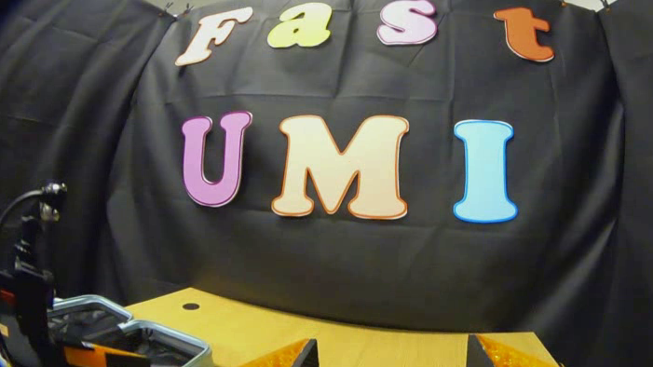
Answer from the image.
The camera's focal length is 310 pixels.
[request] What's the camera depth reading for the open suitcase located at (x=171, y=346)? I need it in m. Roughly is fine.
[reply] Around 0.48 meters
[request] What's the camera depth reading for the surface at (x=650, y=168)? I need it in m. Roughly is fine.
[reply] Around 0.45 meters
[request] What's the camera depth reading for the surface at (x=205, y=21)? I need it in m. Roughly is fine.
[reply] Around 1.04 meters
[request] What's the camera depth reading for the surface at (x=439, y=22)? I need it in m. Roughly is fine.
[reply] Around 0.78 meters
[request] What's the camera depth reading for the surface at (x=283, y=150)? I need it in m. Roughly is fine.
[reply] Around 0.84 meters
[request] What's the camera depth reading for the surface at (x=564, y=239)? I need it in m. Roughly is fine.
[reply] Around 0.61 meters
